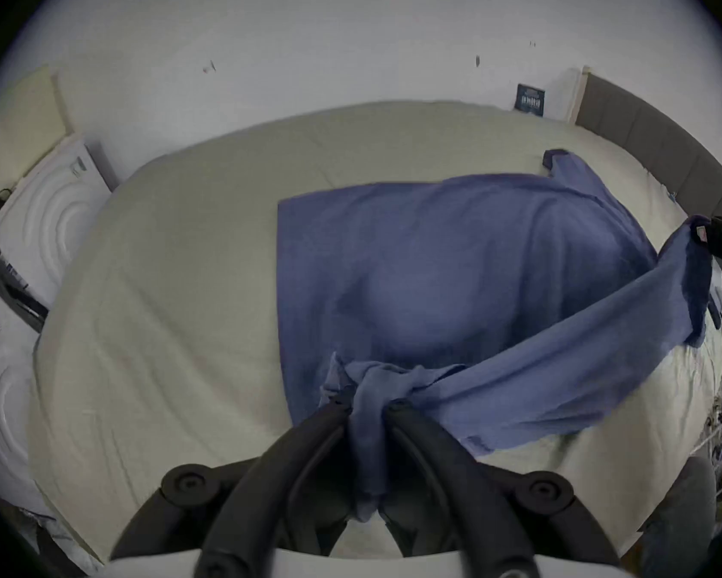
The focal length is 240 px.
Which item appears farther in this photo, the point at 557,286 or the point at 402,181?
the point at 402,181

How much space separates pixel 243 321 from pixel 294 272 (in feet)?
0.23

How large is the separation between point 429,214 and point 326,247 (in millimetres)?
123

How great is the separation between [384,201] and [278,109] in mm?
747

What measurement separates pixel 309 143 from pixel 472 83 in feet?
2.51

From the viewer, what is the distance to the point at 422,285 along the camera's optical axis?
213 mm

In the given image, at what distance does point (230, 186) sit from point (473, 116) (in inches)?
27.29

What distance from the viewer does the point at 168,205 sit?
0.38m

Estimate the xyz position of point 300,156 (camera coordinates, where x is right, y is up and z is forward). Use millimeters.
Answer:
(-117, 250, 410)

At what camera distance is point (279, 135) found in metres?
0.53

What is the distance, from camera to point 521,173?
31.3 cm

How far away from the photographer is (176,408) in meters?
0.17

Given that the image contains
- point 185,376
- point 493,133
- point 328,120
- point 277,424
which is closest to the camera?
point 277,424

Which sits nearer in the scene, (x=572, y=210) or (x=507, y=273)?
(x=507, y=273)

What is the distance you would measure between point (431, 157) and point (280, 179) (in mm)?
261

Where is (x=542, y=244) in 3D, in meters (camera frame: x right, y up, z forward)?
(0.207, 0.051, 0.225)

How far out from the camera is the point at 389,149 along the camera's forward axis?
1.310 feet

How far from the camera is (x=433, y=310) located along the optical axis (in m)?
0.20

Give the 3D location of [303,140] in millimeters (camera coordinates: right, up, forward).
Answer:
(-132, 330, 470)

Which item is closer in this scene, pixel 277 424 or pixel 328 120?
pixel 277 424

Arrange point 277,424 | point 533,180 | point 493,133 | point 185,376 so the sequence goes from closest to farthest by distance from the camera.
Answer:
point 277,424 < point 185,376 < point 533,180 < point 493,133

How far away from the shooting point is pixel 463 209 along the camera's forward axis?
268mm

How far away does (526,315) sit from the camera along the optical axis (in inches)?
7.42
